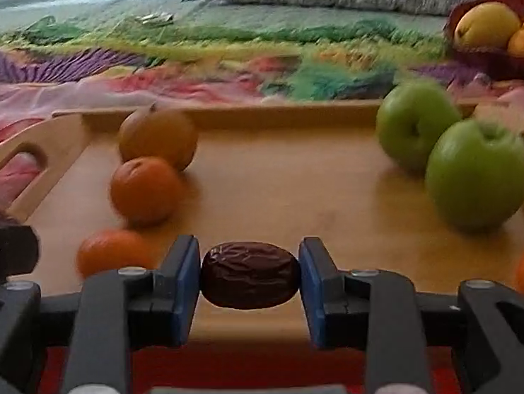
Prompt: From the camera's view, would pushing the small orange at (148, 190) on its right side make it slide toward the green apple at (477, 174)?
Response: No.

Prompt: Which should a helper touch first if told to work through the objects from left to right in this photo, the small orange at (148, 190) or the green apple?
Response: The small orange.

